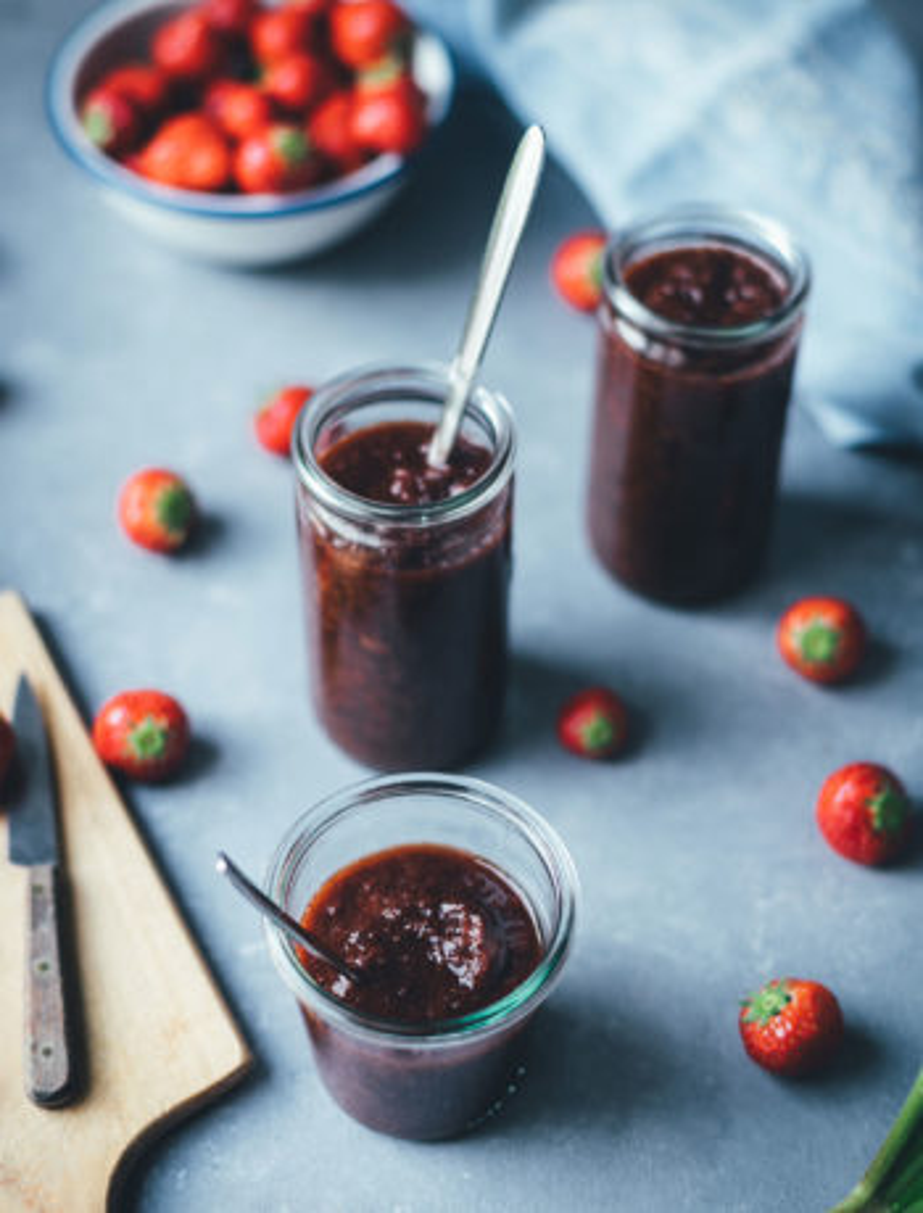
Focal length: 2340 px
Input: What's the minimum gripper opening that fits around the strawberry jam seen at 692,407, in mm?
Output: 67 millimeters
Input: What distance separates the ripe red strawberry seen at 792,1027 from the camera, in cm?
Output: 74.9 centimeters
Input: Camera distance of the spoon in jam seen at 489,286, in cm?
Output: 74.7 centimeters
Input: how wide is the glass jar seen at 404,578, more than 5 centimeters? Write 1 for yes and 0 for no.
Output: 1
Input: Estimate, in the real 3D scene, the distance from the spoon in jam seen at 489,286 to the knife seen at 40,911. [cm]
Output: 25.1 centimeters
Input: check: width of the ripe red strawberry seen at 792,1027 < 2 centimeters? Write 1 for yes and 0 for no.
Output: 0
